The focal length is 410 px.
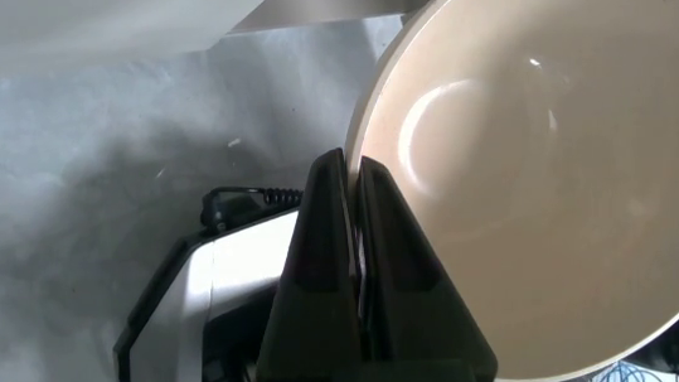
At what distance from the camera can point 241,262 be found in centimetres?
50.7

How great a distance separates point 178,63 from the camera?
646 millimetres

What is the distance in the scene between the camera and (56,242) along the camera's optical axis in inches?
22.79

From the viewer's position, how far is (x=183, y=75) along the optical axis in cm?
65.2

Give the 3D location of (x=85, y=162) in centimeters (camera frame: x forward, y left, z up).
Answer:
(58.8, 38.1, 4.3)

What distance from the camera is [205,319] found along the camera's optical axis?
1.618ft

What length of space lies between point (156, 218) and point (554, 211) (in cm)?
61.0

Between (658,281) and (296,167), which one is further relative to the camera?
(296,167)

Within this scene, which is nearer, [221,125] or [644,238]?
[644,238]

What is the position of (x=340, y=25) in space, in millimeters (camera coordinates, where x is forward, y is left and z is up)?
(805, 0, 325)

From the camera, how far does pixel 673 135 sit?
17.6 cm

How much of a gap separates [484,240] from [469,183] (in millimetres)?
28

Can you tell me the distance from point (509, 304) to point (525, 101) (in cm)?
9.1

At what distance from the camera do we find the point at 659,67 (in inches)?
6.63

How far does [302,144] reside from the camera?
2.596 ft

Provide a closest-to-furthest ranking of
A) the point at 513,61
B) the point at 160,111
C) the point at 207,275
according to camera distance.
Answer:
the point at 513,61 → the point at 207,275 → the point at 160,111

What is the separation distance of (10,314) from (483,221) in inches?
26.48

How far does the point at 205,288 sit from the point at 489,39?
1.413 feet

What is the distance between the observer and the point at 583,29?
6.54 inches

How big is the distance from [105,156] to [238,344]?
0.34 m

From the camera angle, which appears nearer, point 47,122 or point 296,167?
point 47,122

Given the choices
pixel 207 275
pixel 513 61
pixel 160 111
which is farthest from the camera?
pixel 160 111

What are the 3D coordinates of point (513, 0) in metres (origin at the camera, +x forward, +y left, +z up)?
(0.151, -0.063, 0.069)
